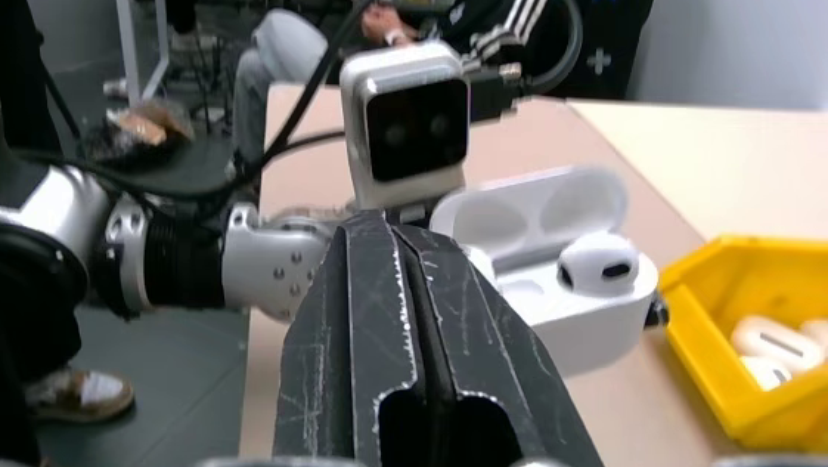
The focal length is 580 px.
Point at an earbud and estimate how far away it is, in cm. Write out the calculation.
Pixel: (599, 262)
Edge pixels: (559, 261), (638, 268)
Size in the image = √((638 - 559)² + (268 - 261)²) = 79 px
Physical size ≈ 1.9 cm
Depth = focal length · physical size / size in the image = 580 · 1.9 / 79 = 13.9 cm
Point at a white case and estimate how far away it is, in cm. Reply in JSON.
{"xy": [527, 217], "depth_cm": 15.6}
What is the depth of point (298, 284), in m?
0.29
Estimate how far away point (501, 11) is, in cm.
110.2
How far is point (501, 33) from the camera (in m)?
1.08
